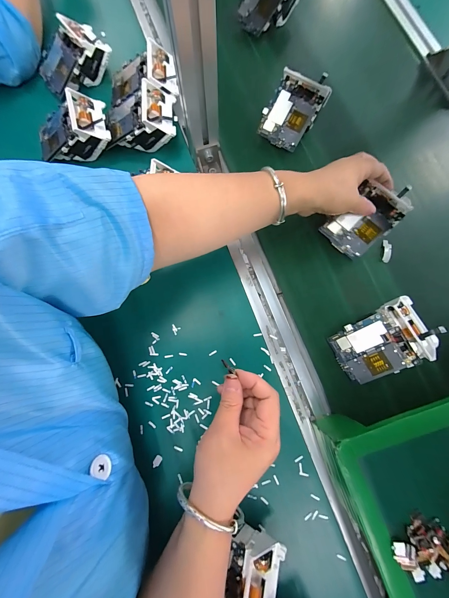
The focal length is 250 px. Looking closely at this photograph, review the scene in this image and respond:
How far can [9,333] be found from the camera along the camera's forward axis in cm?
15.7

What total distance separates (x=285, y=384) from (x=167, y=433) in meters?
0.167

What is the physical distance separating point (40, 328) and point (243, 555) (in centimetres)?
29.4

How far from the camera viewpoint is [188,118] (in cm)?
36.9

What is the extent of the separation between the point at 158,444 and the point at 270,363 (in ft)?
0.588

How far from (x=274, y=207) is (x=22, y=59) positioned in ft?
1.665

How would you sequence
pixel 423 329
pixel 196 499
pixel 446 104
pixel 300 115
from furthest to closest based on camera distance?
1. pixel 446 104
2. pixel 300 115
3. pixel 423 329
4. pixel 196 499

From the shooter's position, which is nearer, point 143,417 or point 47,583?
point 47,583

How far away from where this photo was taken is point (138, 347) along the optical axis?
340 mm

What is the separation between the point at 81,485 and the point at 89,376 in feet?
0.255

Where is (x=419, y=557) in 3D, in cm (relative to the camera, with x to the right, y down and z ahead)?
(16.6, 22.1, 21.0)

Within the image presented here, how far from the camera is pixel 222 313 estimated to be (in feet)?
1.146

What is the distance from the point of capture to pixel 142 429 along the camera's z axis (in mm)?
319

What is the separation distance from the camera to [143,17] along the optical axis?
465 mm

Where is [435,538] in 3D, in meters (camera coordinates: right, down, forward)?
(0.184, 0.209, 0.214)

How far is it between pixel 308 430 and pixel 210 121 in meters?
0.438

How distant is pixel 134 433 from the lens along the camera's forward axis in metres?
0.319

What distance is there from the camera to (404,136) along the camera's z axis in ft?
1.574

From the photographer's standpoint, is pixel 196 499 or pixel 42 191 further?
pixel 196 499

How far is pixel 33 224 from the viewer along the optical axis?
0.535 feet

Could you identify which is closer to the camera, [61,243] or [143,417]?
[61,243]

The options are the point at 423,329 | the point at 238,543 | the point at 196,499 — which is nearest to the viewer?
the point at 196,499

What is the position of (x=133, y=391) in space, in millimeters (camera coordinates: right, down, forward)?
(-123, 124, 330)
